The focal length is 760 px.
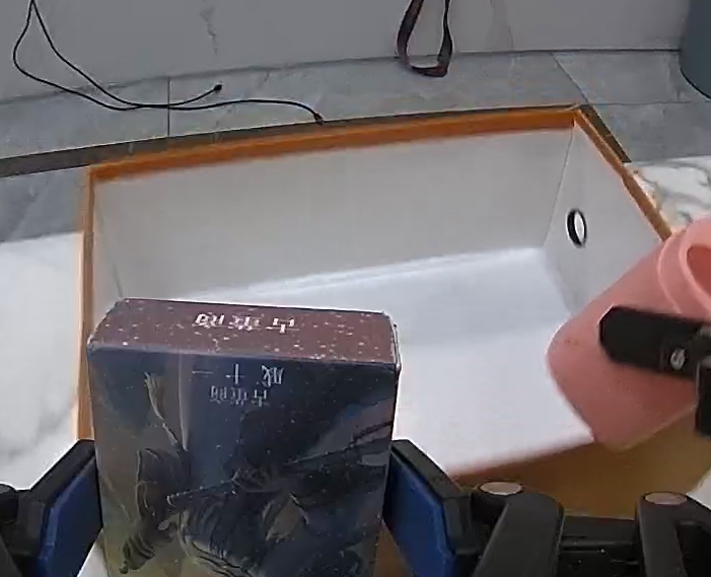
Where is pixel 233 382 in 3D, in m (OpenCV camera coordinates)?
(-0.018, 0.014, 0.113)

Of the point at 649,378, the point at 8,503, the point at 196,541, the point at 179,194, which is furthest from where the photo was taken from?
the point at 179,194

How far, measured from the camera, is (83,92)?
4.370 feet

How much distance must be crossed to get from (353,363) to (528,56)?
1483mm

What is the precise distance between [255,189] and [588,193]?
197 millimetres

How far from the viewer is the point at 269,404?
0.114 metres

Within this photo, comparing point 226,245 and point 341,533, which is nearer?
point 341,533

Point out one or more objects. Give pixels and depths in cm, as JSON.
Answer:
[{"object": "illustrated book box", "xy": [242, 482], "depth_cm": 11.8}]

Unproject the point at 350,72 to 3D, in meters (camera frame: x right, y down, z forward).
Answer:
(-0.004, -0.409, 1.402)

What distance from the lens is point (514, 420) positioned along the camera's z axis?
16.46 inches

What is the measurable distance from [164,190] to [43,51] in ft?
3.424

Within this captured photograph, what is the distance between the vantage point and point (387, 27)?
1.383m

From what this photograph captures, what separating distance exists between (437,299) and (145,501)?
1.208 ft

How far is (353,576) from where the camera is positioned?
0.407 ft

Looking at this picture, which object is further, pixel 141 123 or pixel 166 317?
pixel 141 123

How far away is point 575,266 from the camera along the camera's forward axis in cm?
47.1

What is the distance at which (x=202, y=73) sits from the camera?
1.374m

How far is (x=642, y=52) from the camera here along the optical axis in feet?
4.963
